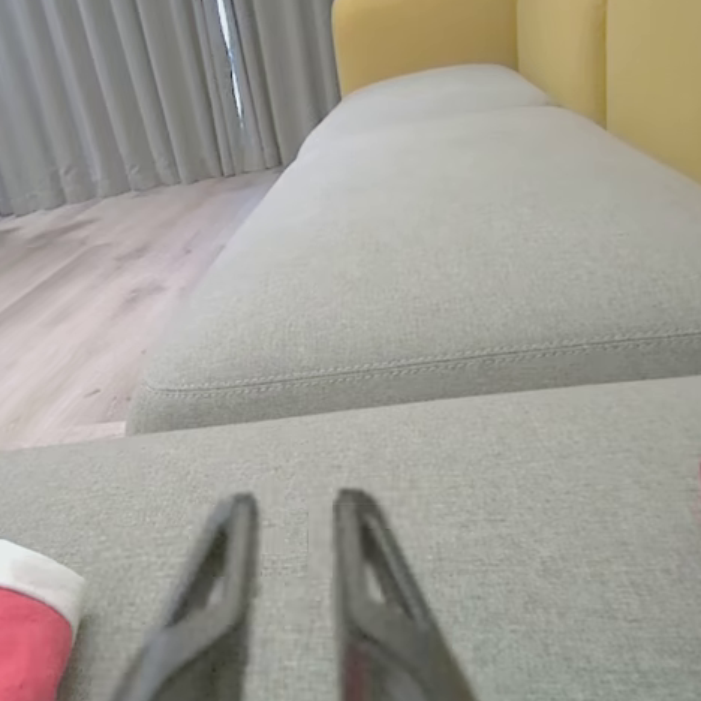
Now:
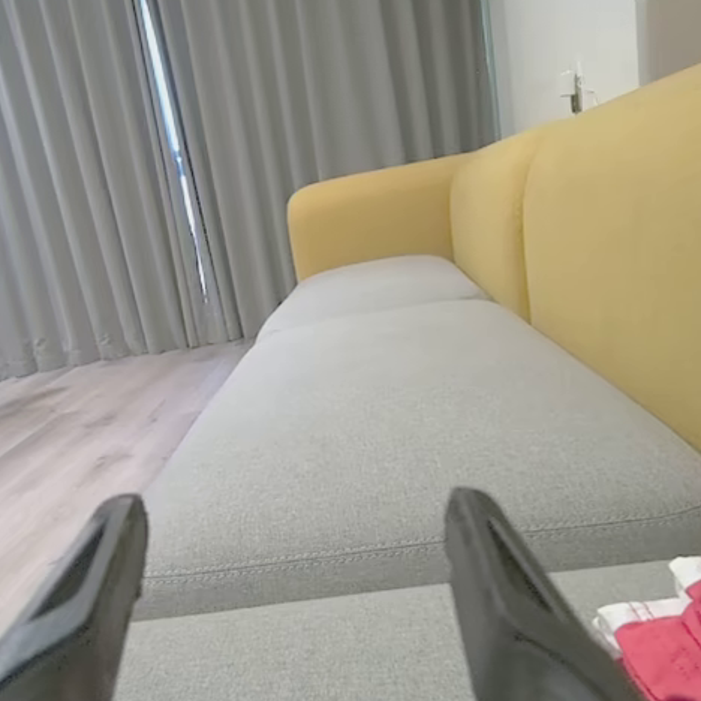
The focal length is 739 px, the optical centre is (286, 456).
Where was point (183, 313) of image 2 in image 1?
[217, 139]
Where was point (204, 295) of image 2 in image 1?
[239, 118]
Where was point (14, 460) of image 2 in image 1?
[45, 293]
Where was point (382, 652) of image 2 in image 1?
[454, 455]
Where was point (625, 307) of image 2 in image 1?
out of view
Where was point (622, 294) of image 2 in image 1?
out of view
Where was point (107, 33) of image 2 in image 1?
out of view
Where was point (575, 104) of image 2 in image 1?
out of view
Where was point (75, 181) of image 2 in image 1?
out of view
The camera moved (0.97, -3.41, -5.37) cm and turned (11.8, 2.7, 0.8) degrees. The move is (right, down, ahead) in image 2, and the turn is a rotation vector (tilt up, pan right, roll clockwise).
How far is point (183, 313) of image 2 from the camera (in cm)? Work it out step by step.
Match in image 1: (217, 139)
Lens distortion: small
Corrected for the turn = (217, 139) rotated by (-11.8, -2.7, -0.8) degrees = (184, 307)
Parallax in y = 307 − 313 = -6 px, too small to triangulate
Depth by eye ≈ 373.5 cm
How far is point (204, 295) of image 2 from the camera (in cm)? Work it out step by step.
Match in image 1: (239, 118)
Lens distortion: small
Corrected for the turn = (239, 118) rotated by (-11.8, -2.7, -0.8) degrees = (205, 288)
Parallax in y = 288 − 295 = -7 px, too small to triangulate
Depth by eye ≈ 370.5 cm
